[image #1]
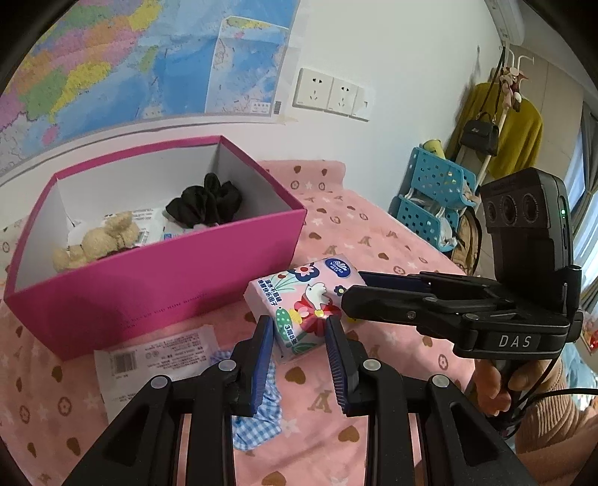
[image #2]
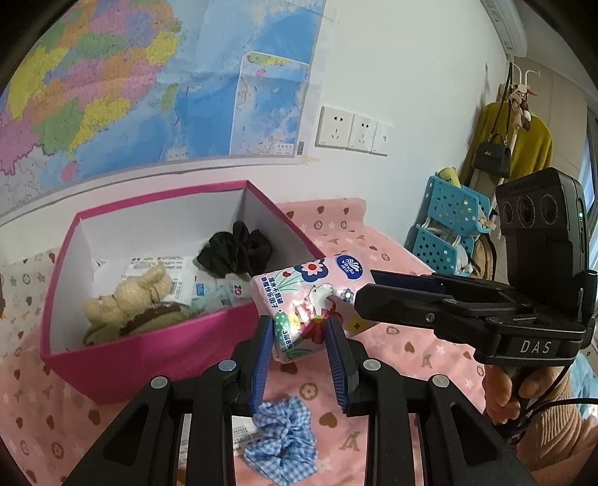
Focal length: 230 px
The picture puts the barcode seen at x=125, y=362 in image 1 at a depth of 14.7 cm.
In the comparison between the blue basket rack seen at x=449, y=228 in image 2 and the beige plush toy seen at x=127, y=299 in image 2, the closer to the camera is the beige plush toy.
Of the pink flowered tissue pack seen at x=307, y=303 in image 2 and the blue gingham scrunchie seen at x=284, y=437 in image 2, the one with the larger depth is the blue gingham scrunchie.
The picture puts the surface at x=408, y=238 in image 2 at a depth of 90.4 cm.
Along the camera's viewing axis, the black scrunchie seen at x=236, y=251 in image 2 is 29.8 cm out.
